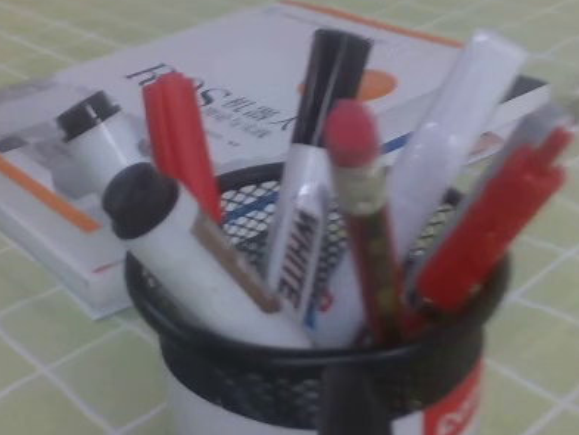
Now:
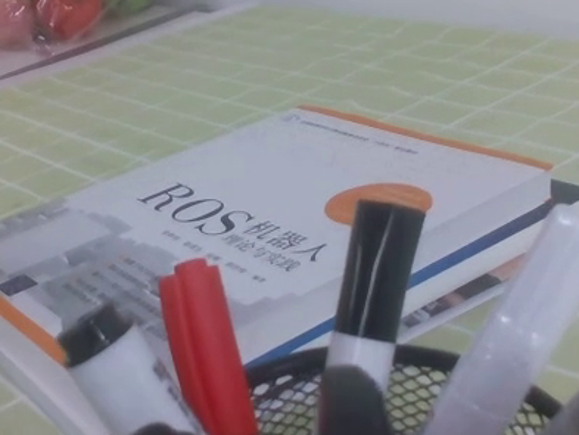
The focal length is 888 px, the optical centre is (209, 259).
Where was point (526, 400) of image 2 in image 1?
[442, 200]
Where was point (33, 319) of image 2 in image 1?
[24, 171]
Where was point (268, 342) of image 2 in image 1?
hidden
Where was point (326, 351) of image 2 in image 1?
[283, 165]
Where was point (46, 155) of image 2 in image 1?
[34, 42]
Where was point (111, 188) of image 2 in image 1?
[98, 65]
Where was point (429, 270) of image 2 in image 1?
[389, 145]
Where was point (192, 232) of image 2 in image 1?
hidden
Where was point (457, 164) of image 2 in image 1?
[423, 53]
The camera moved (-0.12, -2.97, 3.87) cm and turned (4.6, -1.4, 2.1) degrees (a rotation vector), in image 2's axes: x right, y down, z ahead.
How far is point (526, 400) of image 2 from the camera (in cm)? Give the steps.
Match in image 1: (442, 200)
Lens distortion: small
With the camera's turn undone = (442, 200) rotated by (-4.6, 1.4, -2.1) degrees = (464, 262)
Parallax in y = 262 - 400 = -138 px
Pixels from centre = 262 - 259 = 3 px
Depth = (focal length * move down - pixels from centre * move ahead) / parallax = (888 * (-2.97) - 3 * 3.87) / (-138) = (-2637.36 - 11.61) / (-138) = -2648.97 / (-138) = 19.2 cm
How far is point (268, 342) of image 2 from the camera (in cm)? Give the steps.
Match in image 1: hidden, so can't triangulate
Depth by eye ~ 35.4 cm
